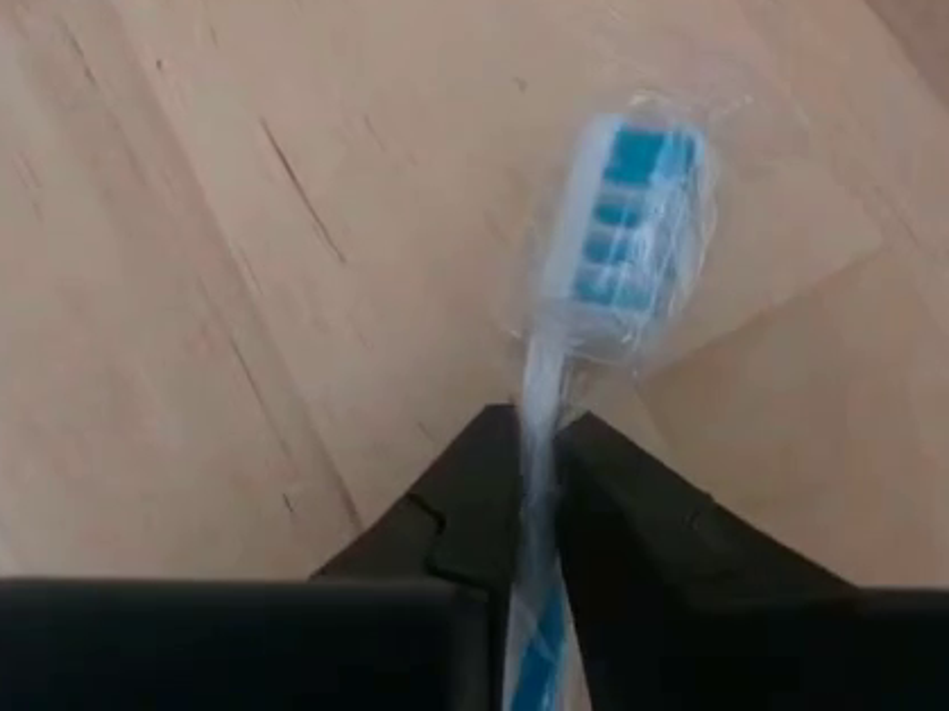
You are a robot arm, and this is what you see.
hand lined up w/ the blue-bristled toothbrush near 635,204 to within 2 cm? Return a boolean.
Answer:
False
